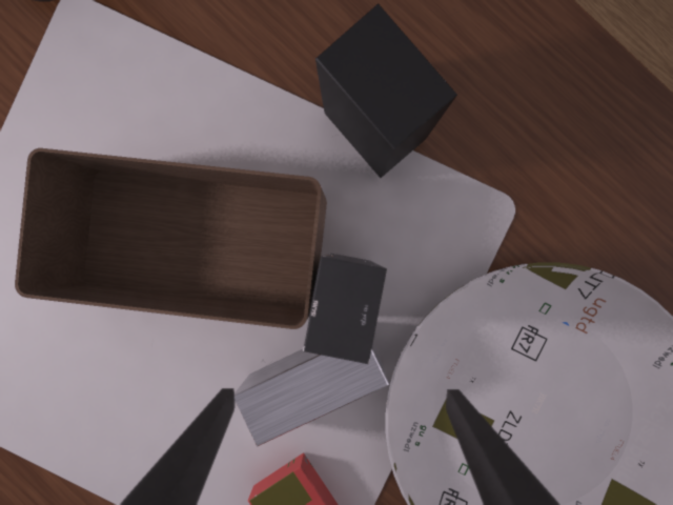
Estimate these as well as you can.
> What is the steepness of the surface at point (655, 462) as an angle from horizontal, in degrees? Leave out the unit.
20
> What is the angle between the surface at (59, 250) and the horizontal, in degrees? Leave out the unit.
90
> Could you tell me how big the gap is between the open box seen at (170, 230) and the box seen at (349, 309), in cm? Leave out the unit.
0.6
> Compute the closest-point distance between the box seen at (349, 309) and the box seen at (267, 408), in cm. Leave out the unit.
0.5
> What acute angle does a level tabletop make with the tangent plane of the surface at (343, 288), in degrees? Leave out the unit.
0
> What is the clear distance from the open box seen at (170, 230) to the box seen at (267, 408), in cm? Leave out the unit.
2.5
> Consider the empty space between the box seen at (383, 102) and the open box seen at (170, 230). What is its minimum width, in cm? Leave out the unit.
4.3
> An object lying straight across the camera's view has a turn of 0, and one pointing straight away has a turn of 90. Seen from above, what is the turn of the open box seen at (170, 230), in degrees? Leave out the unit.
6
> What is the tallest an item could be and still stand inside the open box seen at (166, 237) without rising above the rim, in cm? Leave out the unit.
6.4
